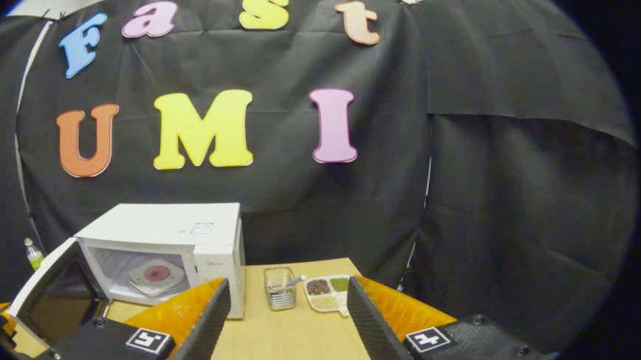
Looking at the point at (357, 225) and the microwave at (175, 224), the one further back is the point at (357, 225).
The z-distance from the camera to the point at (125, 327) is 2 inches.
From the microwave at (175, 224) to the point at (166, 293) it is 9 inches.
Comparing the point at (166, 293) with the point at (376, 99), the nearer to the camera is the point at (166, 293).
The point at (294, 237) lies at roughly 36 inches from the camera.
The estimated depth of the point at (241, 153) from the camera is 32 inches.
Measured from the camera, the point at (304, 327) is 19 inches away.
